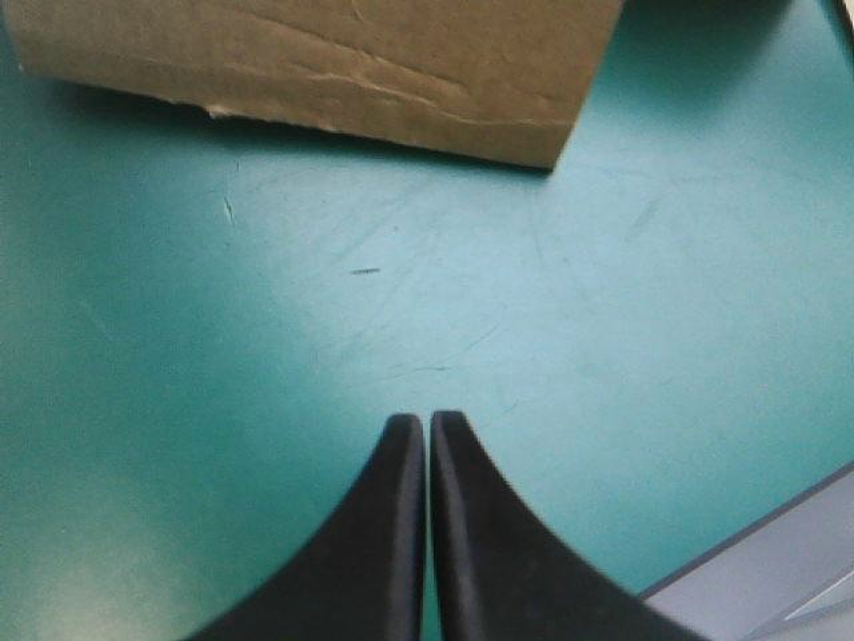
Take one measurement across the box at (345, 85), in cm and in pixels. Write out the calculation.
Real size ≈ 15.2 cm
Opposite edges: (95, 85), (590, 85)
Apparent size = 590 − 95 = 495 px
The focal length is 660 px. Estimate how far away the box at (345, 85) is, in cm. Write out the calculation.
Depth = focal length × real size ÷ apparent size = 660 × 15.2 ÷ 495 = 20.3 cm
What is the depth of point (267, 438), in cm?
19.9
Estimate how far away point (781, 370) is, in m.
0.212
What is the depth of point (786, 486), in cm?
20.3
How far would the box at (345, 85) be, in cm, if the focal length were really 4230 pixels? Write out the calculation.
Depth = focal length × real size ÷ apparent size = 4230 × 15.2 ÷ 495 = 129.9 cm
